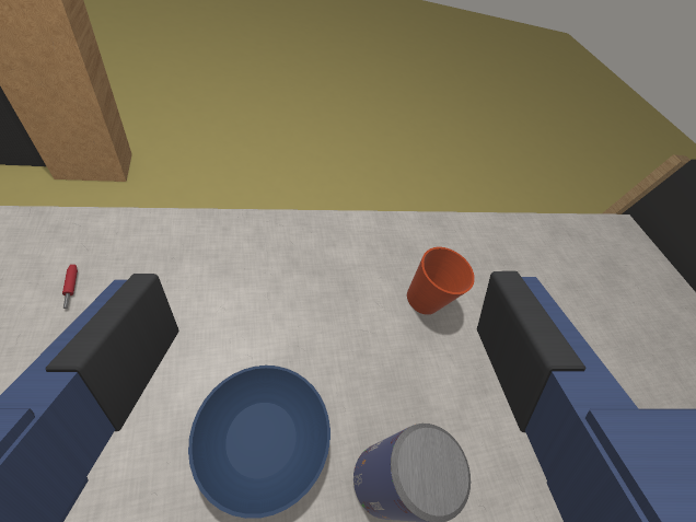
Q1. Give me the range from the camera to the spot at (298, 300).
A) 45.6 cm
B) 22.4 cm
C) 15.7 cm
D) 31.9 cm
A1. A

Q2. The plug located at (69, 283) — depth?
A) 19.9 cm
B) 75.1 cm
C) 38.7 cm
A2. C

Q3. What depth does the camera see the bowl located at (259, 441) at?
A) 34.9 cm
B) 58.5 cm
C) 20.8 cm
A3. A

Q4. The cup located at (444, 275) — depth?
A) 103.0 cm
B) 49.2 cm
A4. B

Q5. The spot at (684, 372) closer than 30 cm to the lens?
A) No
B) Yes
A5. A

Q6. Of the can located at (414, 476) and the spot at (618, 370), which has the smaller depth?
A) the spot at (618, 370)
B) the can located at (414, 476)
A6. B

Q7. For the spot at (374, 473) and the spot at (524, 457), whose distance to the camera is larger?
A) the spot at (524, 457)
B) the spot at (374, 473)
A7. A

